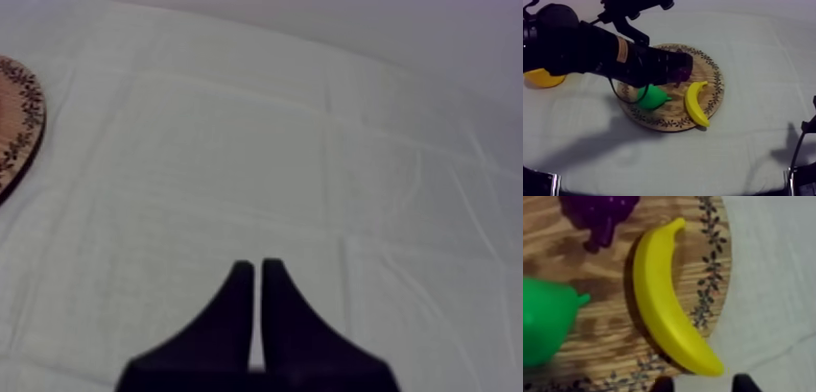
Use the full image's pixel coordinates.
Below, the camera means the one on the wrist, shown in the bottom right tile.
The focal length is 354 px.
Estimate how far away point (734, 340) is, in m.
0.380
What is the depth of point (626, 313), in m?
0.330
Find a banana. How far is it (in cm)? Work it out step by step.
Position in the image: (665, 299)
Opposite edges: (653, 229), (689, 371)
Span in pixels = sqrt((689 - 653)**2 + (371 - 229)**2) = 146 px
Physical span ~ 13.8 cm
Distance = focal length * physical span / span in pixels = 354 * 13.8 / 146 = 33.5 cm
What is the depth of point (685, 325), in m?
0.313
